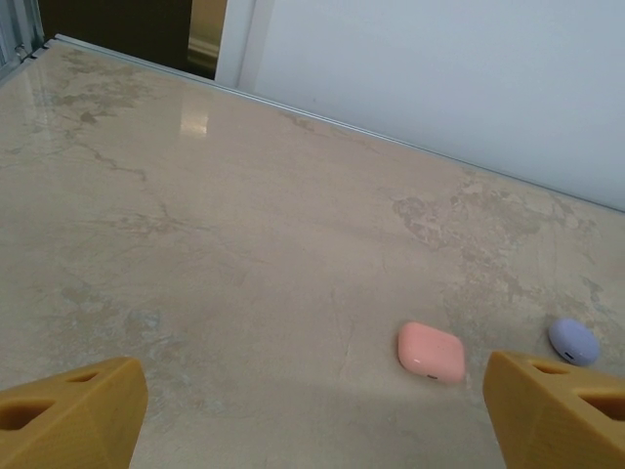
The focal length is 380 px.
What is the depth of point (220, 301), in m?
0.313
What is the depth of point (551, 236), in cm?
54.3
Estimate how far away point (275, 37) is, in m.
0.570
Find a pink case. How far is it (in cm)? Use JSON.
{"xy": [431, 352], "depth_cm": 32.1}
